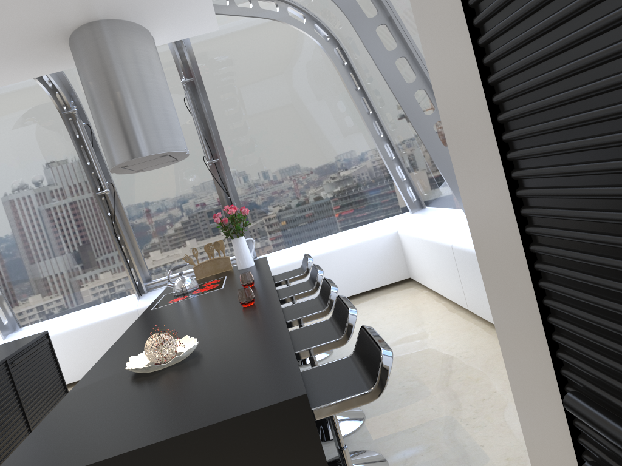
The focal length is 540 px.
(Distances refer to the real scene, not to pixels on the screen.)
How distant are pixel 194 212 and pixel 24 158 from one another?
1.86 metres

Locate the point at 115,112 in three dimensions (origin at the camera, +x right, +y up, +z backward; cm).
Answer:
(-135, 83, -371)

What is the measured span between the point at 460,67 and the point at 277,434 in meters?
1.16

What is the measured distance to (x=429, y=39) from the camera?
3.47 ft

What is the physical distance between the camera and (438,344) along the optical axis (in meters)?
4.08

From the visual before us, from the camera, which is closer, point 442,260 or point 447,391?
point 447,391

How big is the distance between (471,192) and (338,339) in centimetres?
146

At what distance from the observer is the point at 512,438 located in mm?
2589

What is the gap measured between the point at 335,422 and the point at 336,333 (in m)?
0.60

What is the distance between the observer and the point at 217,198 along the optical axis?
6245 mm

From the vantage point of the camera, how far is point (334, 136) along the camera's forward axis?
6258mm

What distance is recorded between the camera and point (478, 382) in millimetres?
3271

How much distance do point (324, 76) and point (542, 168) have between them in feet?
18.0

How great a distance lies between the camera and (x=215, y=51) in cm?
560

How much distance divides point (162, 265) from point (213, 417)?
5.00 metres

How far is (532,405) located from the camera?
1086 mm

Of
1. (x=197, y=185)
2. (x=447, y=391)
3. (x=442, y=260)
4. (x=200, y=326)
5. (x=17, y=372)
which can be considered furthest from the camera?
(x=197, y=185)

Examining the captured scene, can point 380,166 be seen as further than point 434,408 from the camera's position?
Yes

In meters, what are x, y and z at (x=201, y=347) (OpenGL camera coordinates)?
(-0.51, -0.53, -2.50)

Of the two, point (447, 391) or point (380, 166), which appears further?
point (380, 166)

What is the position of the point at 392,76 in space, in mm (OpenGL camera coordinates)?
(645, 1250, -4287)

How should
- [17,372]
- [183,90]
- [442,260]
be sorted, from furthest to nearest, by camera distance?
[183,90] > [442,260] > [17,372]

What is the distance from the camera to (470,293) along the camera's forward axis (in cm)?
433
